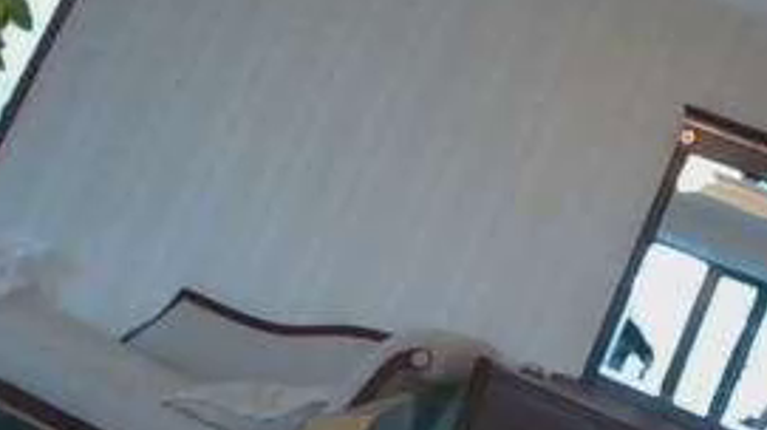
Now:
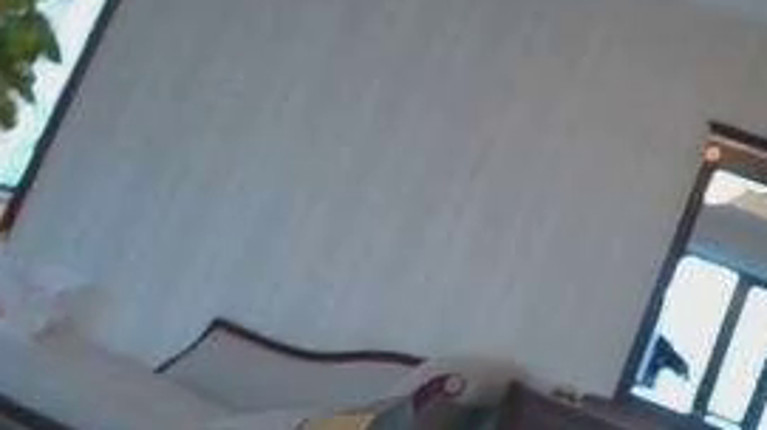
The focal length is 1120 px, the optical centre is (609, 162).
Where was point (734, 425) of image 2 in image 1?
[701, 409]
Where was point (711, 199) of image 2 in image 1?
[683, 185]
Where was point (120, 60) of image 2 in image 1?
[91, 29]
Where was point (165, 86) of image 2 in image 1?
[137, 54]
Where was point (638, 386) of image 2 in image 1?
[605, 367]
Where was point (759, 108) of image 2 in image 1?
[734, 94]
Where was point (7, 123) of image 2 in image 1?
out of view
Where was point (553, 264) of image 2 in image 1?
[524, 243]
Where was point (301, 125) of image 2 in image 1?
[274, 98]
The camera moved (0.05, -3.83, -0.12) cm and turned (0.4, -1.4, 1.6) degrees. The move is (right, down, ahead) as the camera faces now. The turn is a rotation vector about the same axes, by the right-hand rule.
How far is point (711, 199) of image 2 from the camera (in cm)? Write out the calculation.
In image 1: (683, 185)
Lens distortion: small
Without the rotation = (683, 185) rotated by (-0.4, 1.4, -1.6) degrees = (711, 190)
Shift in y = 190 − 199 = -9 px, too small to triangulate
Estimated depth ≈ 415.3 cm
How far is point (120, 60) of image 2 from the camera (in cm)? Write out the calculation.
In image 1: (91, 29)
Lens distortion: small
Without the rotation = (91, 29) rotated by (-0.4, 1.4, -1.6) degrees = (121, 52)
Shift in y = 52 − 60 = -8 px, too small to triangulate
Estimated depth ≈ 468.8 cm
